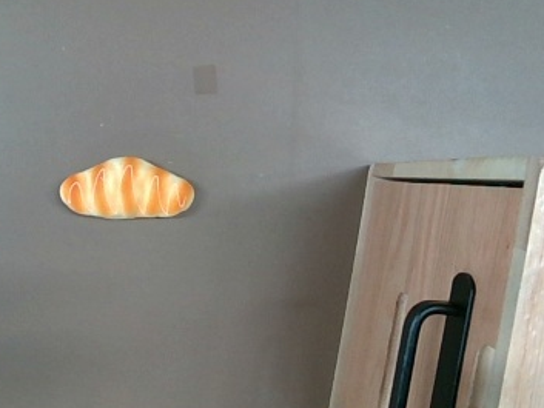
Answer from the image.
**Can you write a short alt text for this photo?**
A bread-shaped item lies on a plain grey surface near a wooden unit with a black handle.

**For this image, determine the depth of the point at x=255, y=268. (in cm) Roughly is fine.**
Maybe 64 cm.

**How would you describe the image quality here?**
Slightly soft, with muted lighting

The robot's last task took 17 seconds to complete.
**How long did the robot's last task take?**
17 seconds

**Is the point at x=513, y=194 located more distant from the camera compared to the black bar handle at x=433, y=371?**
No.

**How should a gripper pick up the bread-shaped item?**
Close gently across its narrower width and lift it straight up.

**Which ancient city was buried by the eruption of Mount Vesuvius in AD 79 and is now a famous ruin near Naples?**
Pompeii was buried by that eruption.

